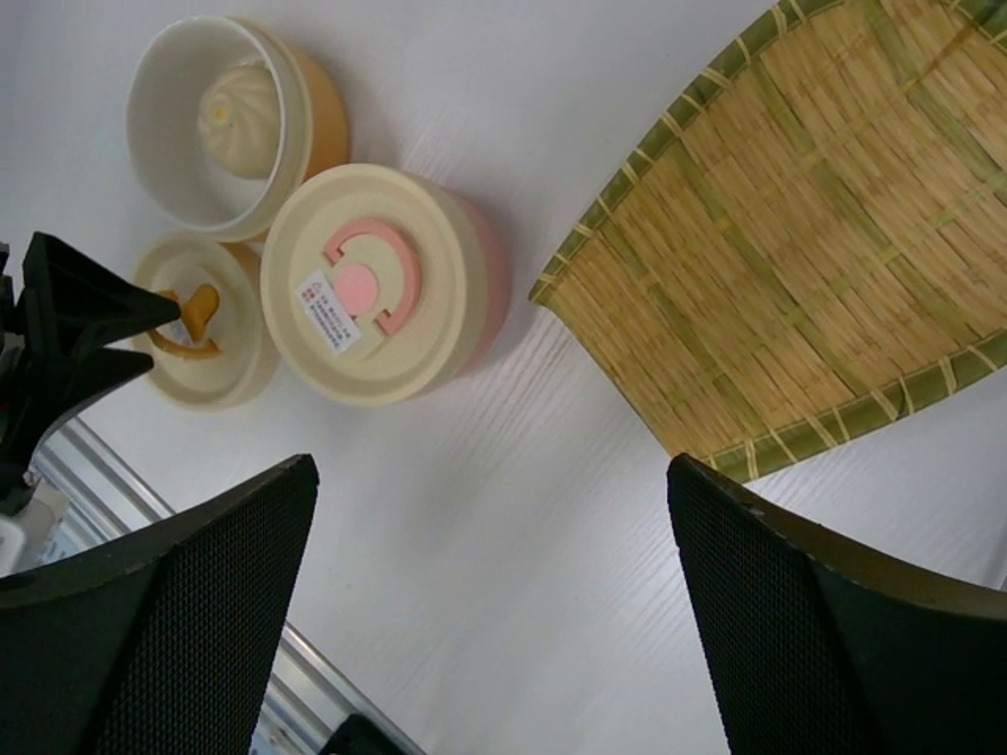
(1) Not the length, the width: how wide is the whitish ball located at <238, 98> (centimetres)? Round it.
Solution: 4 centimetres
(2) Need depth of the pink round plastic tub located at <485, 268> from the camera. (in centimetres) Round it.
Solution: 29 centimetres
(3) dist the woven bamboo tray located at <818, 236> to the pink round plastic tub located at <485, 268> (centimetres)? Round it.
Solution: 15 centimetres
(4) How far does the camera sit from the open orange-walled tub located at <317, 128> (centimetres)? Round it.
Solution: 32 centimetres
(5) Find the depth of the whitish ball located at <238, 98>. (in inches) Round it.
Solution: 12 inches
